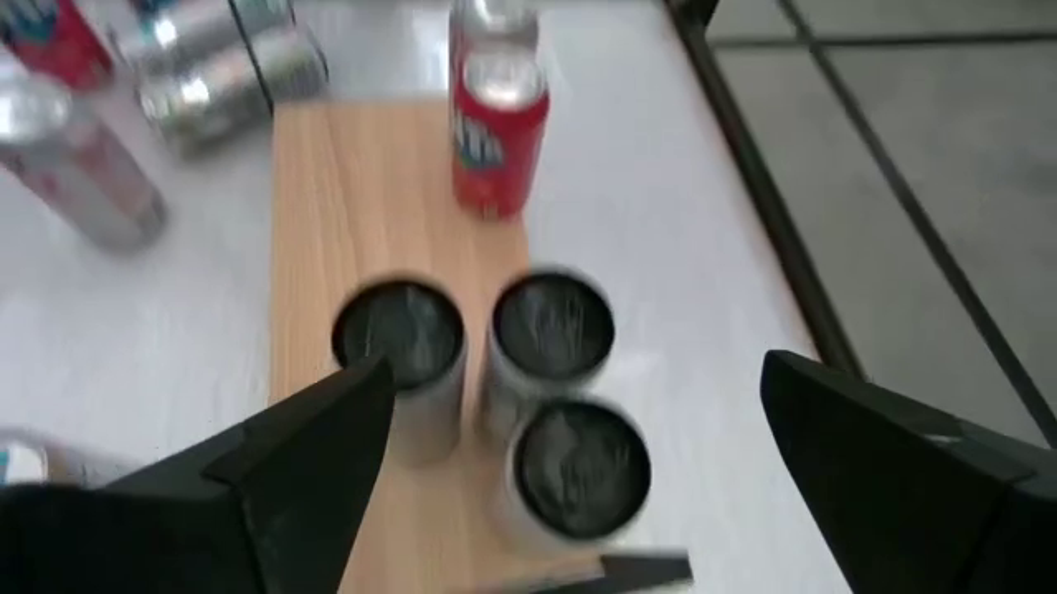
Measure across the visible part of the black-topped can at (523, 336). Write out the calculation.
Physical size ≈ 4.9 cm
Endpoints: (497, 301), (564, 393)
Size in the image = √((564 − 497)² + (393 − 301)²) = 114 px
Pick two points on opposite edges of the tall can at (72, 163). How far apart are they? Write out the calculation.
Physical size ≈ 6.5 cm
Endpoints: (39, 197), (108, 128)
Size in the image = √((108 − 39)² + (197 − 128)²) = 98 px
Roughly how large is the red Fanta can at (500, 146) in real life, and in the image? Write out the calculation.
Physical size ≈ 12.5 cm
Endpoints: (500, 47), (500, 218)
Size in the image = 218 − 47 = 171 px
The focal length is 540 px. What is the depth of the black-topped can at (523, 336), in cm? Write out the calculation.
Distance = focal length × physical size ÷ size in the image = 540 × 4.9 ÷ 114 = 23.2 cm
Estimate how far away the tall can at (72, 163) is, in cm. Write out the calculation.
Distance = focal length × physical size ÷ size in the image = 540 × 6.5 ÷ 98 = 35.8 cm
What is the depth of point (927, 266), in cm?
168.8
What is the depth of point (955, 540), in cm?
6.7
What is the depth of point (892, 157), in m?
1.896
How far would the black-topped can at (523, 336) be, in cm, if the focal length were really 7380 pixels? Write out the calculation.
Distance = focal length × physical size ÷ size in the image = 7380 × 4.9 ÷ 114 = 317.2 cm
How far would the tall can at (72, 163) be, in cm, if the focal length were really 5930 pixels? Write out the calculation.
Distance = focal length × physical size ÷ size in the image = 5930 × 6.5 ÷ 98 = 393.3 cm
